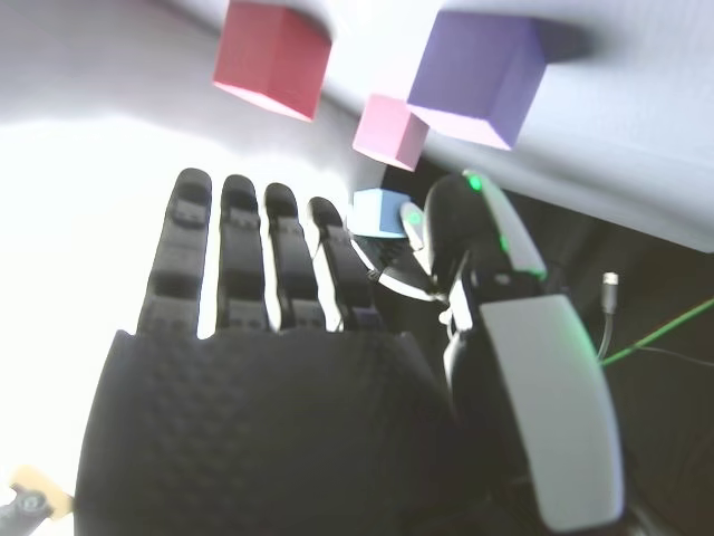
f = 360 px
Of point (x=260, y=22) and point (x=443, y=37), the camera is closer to point (x=443, y=37).
